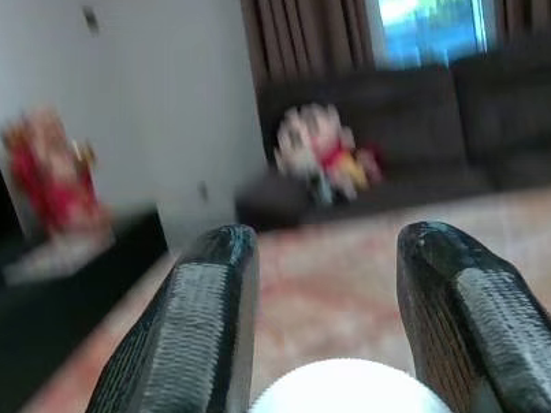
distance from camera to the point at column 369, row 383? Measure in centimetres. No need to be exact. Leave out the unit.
7
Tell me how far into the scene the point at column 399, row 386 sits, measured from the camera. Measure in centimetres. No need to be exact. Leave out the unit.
7
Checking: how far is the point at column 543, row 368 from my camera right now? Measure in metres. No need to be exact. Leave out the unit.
0.06
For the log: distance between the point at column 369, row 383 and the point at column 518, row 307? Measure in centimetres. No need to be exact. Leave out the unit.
2
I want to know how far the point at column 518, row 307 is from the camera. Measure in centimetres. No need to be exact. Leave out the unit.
6
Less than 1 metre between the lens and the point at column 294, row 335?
yes
